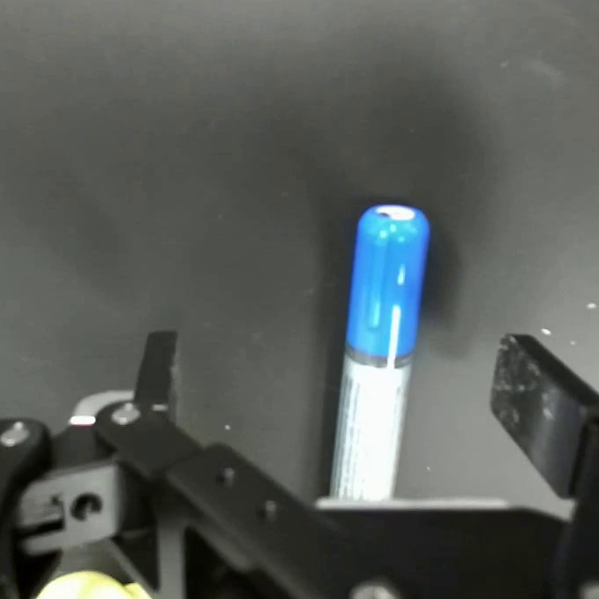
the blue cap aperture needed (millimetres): 17
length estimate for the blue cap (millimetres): 39
